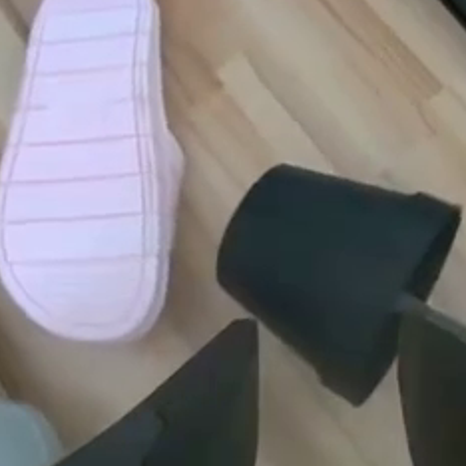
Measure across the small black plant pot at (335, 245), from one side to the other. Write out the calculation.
Real span: about 9.0 cm
Edge pixels: (285, 339), (368, 185)
Span in the image = sqrt((368 - 285)^2 + (339 - 185)^2) = 175 px
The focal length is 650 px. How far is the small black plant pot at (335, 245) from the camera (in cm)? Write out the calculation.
Depth = focal length * real span / span in the image = 650 * 9.0 / 175 = 33.4 cm
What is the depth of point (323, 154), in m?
0.428
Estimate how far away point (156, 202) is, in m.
0.352
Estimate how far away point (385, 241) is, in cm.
30.2
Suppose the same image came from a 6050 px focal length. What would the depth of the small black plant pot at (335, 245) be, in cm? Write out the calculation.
Depth = focal length * real span / span in the image = 6050 * 9.0 / 175 = 311.1 cm
